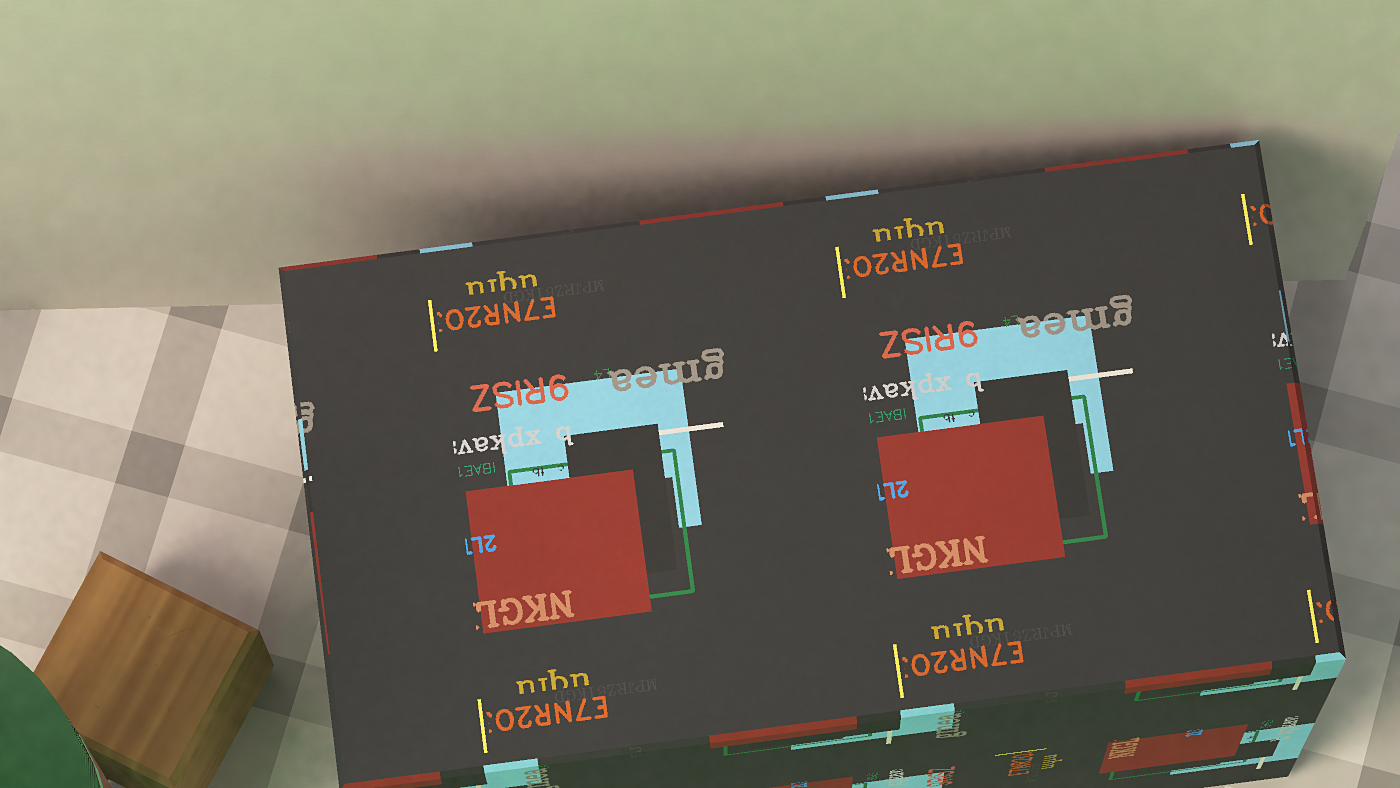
Compute the depth of the cube at pixel x=152, y=677 in camera coordinates. Answer in a sentence.
The estimated depth of the cube at pixel x=152, y=677 from the camera is 72.8 cm.

the depth at the box at pixel x=824, y=493? Answer in a sentence.
From the viewpoint of this photo, the box at pixel x=824, y=493 is 67.8 cm away.

Compute the depth of the surface at x=1023, y=282 in camera coordinates. Answer in a sentence.
The surface at x=1023, y=282 is at a depth of 68.5 cm.

Work out how far the surface at x=1244, y=661 is from the camera's viewpoint. Answer in a sentence.
The surface at x=1244, y=661 appears at a camera distance of 67.2 cm.

